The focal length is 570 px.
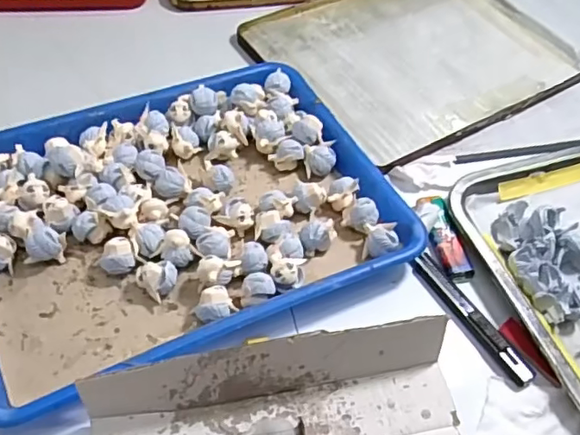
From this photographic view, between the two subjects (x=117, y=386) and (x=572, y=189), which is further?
(x=572, y=189)

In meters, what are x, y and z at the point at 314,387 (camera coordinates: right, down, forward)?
(0.016, 0.114, 0.367)

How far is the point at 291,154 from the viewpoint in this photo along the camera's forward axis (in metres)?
0.48

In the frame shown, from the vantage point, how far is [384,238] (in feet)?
1.40

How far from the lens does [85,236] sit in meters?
0.41

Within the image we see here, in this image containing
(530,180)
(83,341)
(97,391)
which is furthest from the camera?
(530,180)

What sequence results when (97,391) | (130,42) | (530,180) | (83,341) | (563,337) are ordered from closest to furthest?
(97,391) < (83,341) < (563,337) < (530,180) < (130,42)

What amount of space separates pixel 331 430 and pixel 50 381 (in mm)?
184

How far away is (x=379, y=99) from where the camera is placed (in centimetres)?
56.0

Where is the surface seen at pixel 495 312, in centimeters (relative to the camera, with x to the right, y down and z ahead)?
(15.5, 7.3, 42.2)

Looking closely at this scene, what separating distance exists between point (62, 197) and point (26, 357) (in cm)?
12.6

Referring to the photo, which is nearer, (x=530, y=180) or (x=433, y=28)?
(x=530, y=180)

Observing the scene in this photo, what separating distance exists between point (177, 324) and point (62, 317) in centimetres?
7.8

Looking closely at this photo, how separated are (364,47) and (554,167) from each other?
0.23 metres

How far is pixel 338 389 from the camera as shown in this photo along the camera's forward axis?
1.208 feet

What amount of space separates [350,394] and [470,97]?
33.2 centimetres

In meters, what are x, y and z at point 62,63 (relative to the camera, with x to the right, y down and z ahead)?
(-0.218, -0.145, 0.561)

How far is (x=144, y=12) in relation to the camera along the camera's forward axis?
0.61 metres

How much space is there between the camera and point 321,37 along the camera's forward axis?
60.8 cm

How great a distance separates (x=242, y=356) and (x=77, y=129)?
0.832 ft

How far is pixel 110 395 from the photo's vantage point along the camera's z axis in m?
0.32

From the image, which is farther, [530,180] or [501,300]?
[530,180]

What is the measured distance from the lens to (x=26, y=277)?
1.319ft
